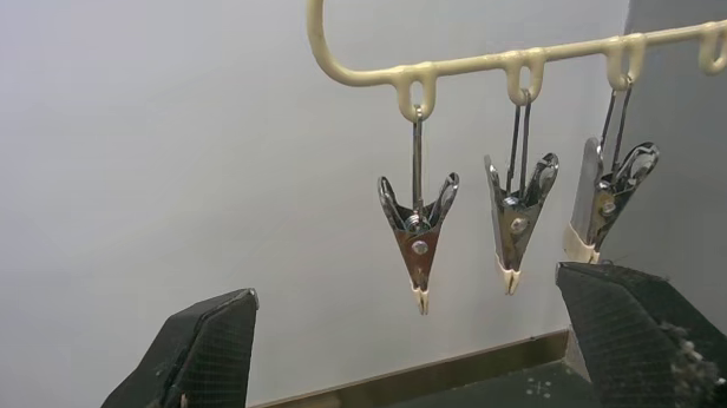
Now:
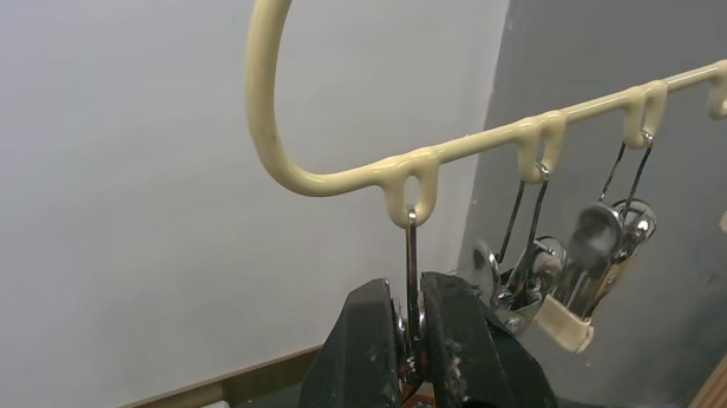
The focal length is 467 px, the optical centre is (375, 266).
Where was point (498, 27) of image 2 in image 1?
hidden
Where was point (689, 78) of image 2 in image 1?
moved
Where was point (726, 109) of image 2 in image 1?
moved
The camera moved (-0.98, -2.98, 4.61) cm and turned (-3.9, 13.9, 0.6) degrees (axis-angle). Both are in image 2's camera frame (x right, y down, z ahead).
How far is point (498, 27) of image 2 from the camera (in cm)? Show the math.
Match in image 1: hidden, so can't triangulate
Depth ≈ 83.5 cm
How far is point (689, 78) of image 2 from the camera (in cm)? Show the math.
Match in image 1: it moved, so can't triangulate
Depth ≈ 17.8 cm
